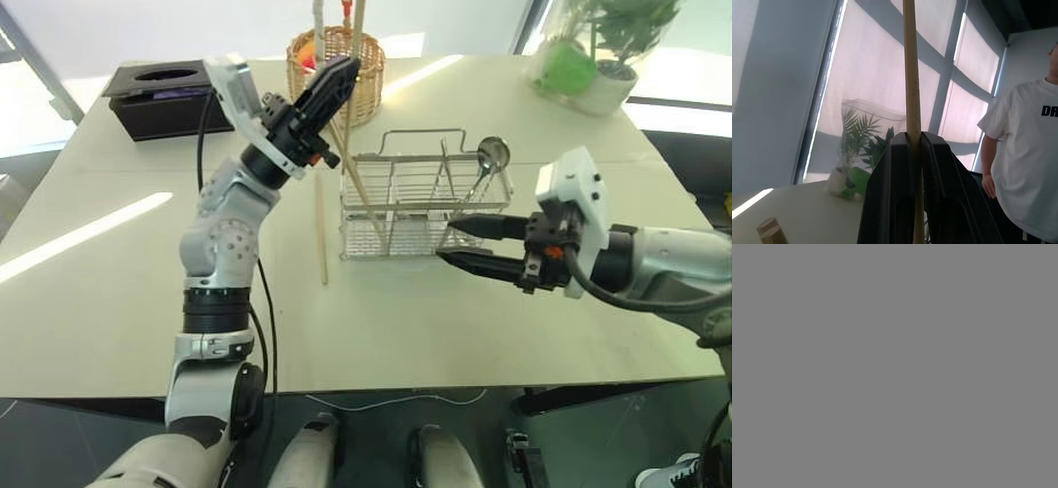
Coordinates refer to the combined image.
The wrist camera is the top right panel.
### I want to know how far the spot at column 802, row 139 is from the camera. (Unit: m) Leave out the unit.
0.932

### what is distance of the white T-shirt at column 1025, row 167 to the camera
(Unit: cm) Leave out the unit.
88.3

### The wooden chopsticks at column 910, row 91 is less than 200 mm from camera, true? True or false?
true

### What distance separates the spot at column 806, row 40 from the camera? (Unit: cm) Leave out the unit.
84.9

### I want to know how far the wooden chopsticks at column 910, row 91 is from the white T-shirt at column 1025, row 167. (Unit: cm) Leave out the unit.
99.3

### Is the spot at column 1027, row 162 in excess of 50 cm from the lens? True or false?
true

